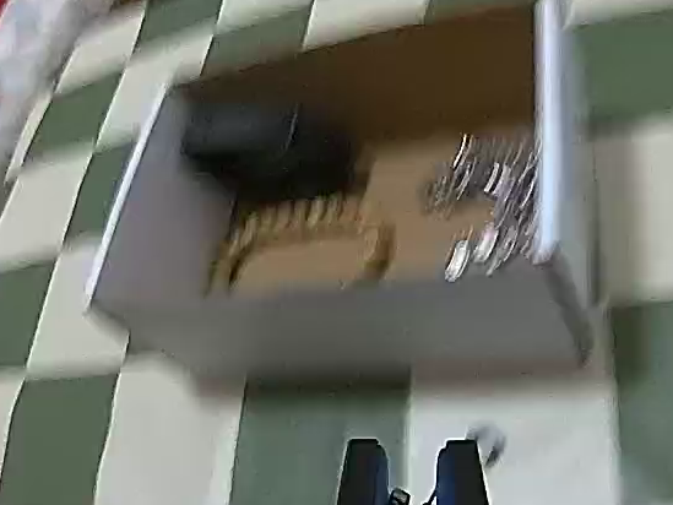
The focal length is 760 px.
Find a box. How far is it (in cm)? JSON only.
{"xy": [500, 69], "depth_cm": 30.3}
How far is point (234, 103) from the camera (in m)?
0.332
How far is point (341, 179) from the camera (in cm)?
33.3
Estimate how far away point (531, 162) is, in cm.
31.3
